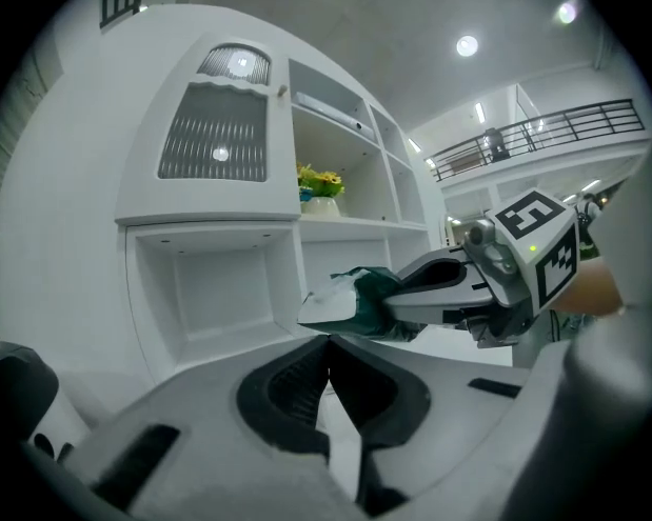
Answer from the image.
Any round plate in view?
No.
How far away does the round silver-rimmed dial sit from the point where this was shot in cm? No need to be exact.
Not in frame.
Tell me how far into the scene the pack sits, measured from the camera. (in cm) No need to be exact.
14 cm.
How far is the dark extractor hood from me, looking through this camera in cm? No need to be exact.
Dark extractor hood not found.
